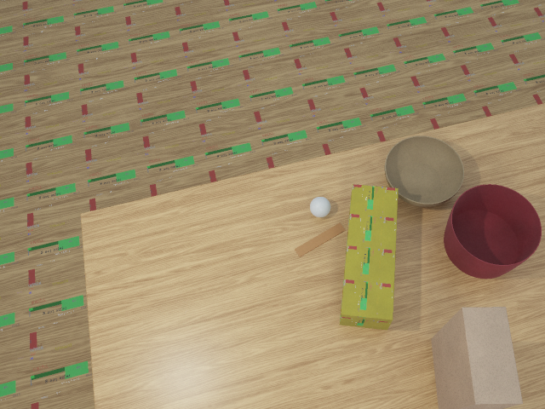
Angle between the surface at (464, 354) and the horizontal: 89°
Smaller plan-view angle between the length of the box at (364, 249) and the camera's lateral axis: 82°
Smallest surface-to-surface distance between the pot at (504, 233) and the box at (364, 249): 3.8 in
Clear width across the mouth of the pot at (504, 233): 6.4 in
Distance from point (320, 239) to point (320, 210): 2.4 in
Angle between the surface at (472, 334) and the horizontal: 0°
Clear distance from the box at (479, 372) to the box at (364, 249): 3.2 in
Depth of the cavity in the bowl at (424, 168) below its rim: 1.9 in
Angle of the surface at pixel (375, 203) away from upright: 90°
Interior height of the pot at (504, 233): 3.7 in
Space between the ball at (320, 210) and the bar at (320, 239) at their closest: 1.0 in
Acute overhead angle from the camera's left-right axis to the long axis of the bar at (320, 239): 30°
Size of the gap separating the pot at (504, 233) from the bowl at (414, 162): 0.8 in
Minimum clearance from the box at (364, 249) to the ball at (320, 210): 1.5 in
